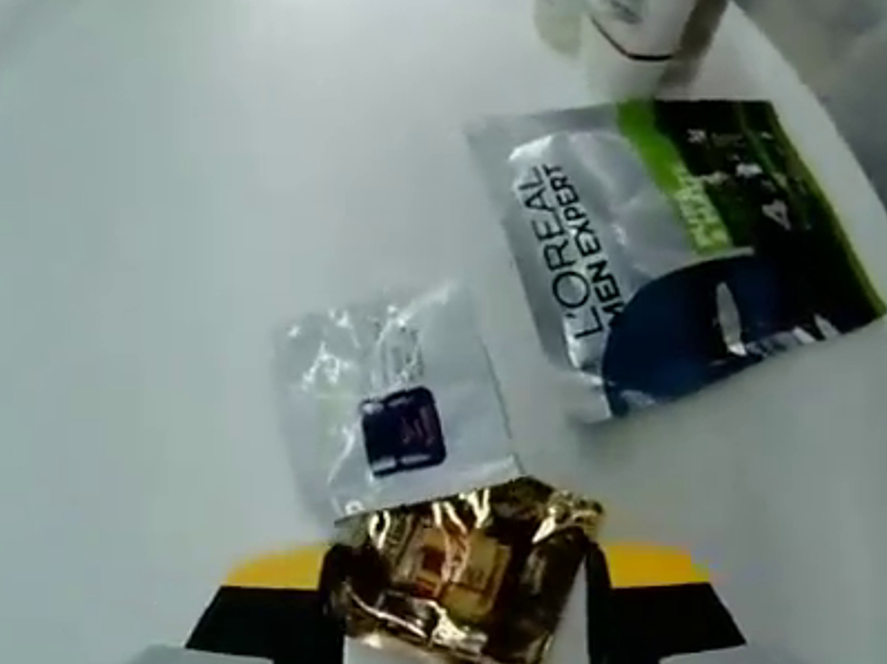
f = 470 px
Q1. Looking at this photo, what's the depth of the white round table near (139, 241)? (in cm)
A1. Approx. 16 cm

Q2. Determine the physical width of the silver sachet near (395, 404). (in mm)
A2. Approx. 65 mm

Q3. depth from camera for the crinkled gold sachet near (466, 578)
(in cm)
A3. Approx. 12 cm

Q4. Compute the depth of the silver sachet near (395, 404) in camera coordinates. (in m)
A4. Approx. 0.14 m

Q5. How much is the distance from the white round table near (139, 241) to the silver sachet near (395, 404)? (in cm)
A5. Approx. 13 cm

